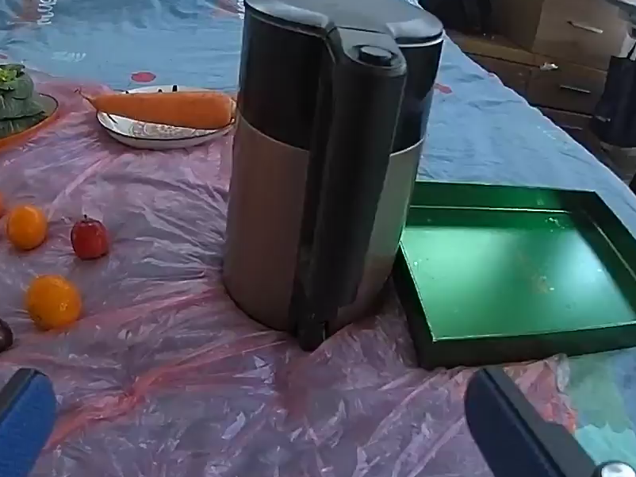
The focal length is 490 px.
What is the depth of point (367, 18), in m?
0.251
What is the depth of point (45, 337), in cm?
33.7
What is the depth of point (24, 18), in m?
1.073
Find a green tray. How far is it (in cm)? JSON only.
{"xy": [504, 275], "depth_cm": 41.9}
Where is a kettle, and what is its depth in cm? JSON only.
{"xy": [337, 71], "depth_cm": 20.7}
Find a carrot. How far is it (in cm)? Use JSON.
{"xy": [204, 110], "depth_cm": 58.6}
